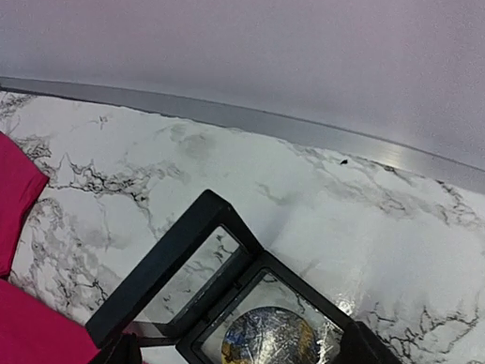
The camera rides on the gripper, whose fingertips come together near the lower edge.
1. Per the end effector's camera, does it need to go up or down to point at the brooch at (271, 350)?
down
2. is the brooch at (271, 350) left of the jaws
no
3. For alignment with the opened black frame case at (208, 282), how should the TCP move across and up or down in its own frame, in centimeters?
left 1.1 centimetres / down 2.8 centimetres
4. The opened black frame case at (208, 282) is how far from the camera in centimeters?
16.3 centimetres
